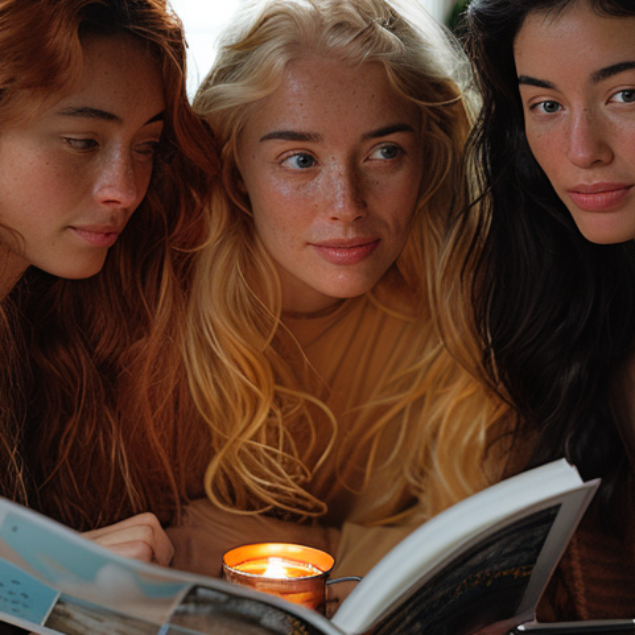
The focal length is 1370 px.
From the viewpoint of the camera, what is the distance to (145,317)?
148 centimetres

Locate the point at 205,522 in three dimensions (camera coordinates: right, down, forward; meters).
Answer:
(-0.12, 0.22, 1.49)

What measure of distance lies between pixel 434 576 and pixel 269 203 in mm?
573

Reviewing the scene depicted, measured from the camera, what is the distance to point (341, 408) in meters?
1.63

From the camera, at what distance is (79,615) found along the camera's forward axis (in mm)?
976

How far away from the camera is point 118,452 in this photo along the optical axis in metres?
1.44

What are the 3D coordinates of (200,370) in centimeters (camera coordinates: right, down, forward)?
(-13, 6, 150)

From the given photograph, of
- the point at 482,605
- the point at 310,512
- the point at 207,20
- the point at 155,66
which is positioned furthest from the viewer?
the point at 207,20

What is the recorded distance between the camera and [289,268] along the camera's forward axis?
1.48 m

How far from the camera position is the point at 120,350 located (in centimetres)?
146

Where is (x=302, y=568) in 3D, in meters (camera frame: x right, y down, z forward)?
(-0.01, 0.21, 1.15)

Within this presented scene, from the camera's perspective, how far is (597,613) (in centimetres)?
137

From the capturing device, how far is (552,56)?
4.14 feet

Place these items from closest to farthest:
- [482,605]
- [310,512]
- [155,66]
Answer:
[482,605]
[155,66]
[310,512]

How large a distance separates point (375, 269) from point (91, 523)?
15.6 inches

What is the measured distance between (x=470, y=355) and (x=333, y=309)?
0.18 meters

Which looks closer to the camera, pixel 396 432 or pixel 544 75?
pixel 544 75

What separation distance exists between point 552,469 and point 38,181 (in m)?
0.54

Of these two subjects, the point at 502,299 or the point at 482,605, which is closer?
the point at 482,605

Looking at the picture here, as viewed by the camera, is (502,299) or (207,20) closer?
(502,299)

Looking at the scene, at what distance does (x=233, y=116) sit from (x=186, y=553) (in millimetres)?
467

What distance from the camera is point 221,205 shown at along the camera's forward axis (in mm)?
1469

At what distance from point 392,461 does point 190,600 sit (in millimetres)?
649
